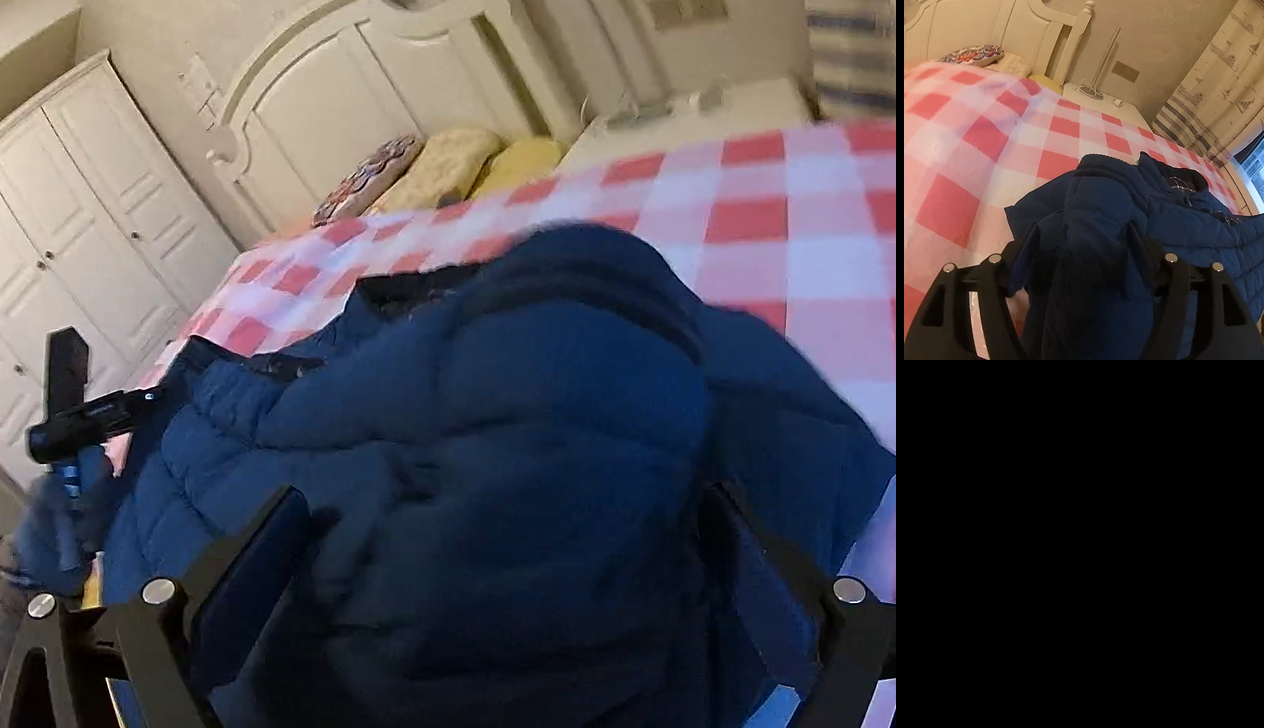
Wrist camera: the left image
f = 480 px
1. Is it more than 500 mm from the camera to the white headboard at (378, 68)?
yes
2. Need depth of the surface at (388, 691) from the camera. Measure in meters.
0.081 m
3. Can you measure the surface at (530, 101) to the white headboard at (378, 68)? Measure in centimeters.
44.6 cm
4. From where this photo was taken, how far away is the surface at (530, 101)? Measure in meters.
1.088 m
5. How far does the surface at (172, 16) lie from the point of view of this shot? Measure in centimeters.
136.0 cm
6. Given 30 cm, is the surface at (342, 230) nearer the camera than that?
no
